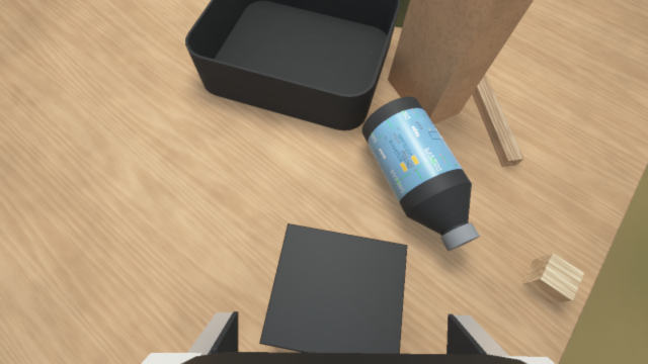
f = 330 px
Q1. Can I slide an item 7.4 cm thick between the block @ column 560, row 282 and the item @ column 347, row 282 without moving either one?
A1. yes

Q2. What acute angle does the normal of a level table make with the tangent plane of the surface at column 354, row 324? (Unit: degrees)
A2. around 90°

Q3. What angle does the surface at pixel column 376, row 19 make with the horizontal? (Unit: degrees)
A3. around 90°

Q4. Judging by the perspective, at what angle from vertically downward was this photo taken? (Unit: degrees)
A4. around 25°

